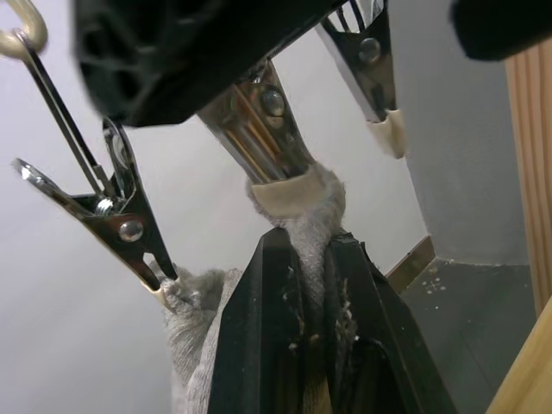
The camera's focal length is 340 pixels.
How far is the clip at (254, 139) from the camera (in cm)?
9.1
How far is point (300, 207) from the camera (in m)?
0.091
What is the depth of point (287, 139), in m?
0.090
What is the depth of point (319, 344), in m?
0.070
